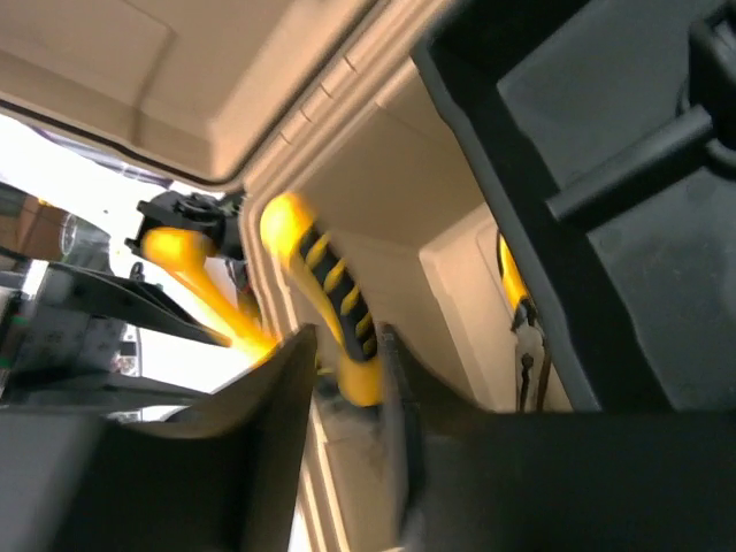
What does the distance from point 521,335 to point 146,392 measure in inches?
10.13

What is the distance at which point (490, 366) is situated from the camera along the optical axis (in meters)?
0.346

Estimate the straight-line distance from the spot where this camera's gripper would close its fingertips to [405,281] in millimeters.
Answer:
218

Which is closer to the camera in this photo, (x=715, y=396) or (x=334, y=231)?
(x=715, y=396)

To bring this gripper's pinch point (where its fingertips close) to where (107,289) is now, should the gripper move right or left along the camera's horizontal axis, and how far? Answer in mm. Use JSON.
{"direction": "left", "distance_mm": 147}

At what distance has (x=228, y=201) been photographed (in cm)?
55.3

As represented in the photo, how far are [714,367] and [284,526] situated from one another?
0.491 feet

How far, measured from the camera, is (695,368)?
0.155m

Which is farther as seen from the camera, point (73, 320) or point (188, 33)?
point (73, 320)

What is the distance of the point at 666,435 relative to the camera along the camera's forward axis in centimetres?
3.3

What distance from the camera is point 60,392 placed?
0.823ft

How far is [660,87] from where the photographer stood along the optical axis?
0.170 meters

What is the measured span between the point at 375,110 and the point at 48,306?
207 millimetres

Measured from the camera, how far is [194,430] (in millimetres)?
62

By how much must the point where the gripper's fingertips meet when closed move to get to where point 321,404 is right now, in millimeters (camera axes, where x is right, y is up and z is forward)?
(-20, -51, 100)

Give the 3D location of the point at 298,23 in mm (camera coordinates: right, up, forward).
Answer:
(-37, 138, 238)

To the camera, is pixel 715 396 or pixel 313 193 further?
pixel 313 193

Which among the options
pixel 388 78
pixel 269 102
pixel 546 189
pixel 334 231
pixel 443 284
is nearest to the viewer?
pixel 546 189

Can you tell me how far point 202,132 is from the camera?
28.6cm

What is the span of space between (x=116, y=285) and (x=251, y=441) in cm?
24.5

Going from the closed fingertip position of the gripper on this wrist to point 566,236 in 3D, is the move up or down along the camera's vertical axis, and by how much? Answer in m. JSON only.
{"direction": "up", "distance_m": 0.035}

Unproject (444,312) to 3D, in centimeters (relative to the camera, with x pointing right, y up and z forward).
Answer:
(6.3, -2.4, 37.5)

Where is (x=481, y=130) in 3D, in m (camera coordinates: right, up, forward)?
(0.046, 0.062, 0.184)

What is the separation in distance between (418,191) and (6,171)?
1.444 feet

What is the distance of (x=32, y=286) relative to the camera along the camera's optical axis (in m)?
0.238

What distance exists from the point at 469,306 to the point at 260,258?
174 millimetres

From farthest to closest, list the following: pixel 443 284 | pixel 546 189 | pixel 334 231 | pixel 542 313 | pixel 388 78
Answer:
pixel 443 284
pixel 334 231
pixel 388 78
pixel 546 189
pixel 542 313
